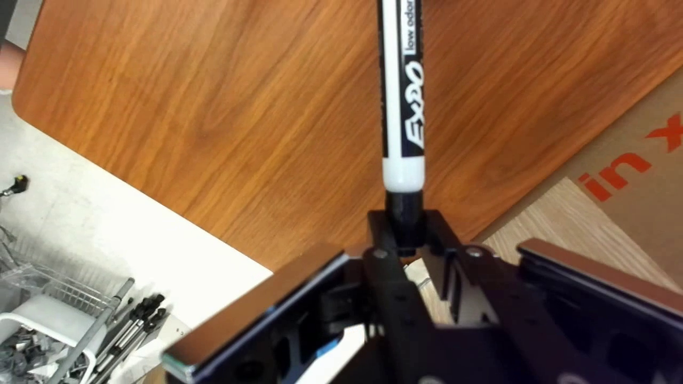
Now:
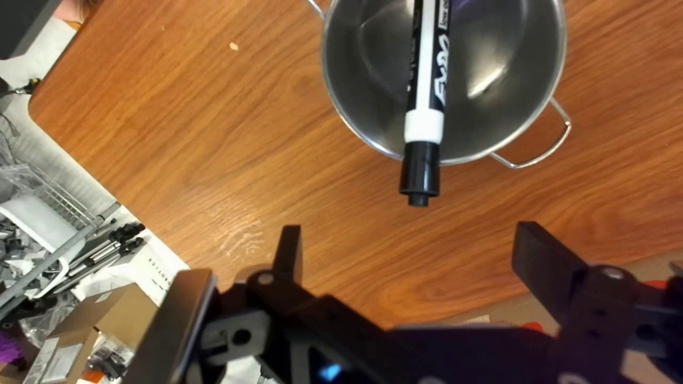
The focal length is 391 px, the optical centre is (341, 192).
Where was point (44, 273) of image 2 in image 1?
[71, 372]
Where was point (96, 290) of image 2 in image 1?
[130, 379]
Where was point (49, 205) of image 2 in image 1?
[62, 300]
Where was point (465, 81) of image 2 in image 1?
out of view
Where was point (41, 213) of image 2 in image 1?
[55, 310]
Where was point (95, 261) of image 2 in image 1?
[121, 347]
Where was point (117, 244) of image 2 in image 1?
[140, 322]
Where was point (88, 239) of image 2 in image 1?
[109, 326]
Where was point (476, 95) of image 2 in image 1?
out of view
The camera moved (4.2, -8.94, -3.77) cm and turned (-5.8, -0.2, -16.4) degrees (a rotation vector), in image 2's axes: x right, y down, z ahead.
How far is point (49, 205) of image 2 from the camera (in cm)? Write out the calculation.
Same point in image 1: (62, 300)
Lens distortion: small
With the camera's turn undone = (62, 300) rotated by (5.8, 0.2, 16.4) degrees = (54, 178)
Disparity in y = 178 - 205 = -27 px
Pixels from centre = 178 - 192 = -14 px
Depth = (focal length * move down - pixels from centre * move ahead) / disparity = (391 * (-8.94) - (-14) * (-3.77)) / (-27) = (-3495.54 - 52.78) / (-27) = -3548.32 / (-27) = 131.4 cm
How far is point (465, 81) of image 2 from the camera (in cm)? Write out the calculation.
Same point in image 1: out of view, so can't triangulate
Depth by eye ≈ 21.6 cm
